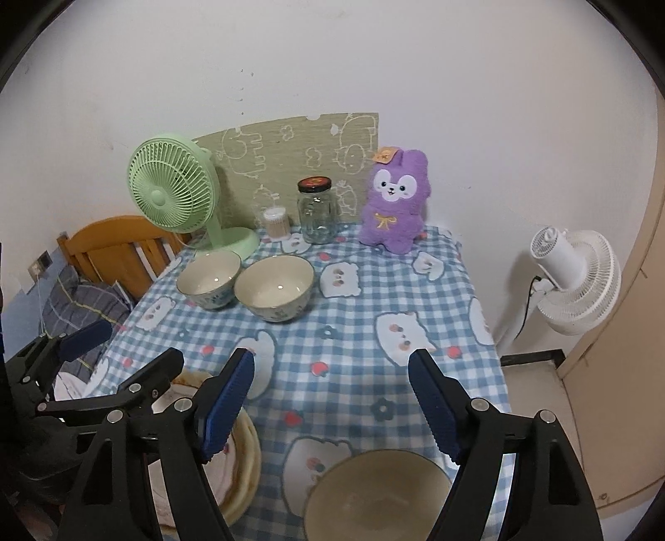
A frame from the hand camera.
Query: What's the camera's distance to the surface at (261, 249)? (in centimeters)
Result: 57.9 centimeters
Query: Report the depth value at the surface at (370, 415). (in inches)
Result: 10.9 inches
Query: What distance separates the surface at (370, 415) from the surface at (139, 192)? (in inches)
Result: 21.2 inches
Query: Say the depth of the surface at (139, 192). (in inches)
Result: 14.3 inches
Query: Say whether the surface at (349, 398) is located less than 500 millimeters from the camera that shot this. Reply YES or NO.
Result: YES
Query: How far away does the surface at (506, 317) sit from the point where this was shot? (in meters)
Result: 0.782 meters
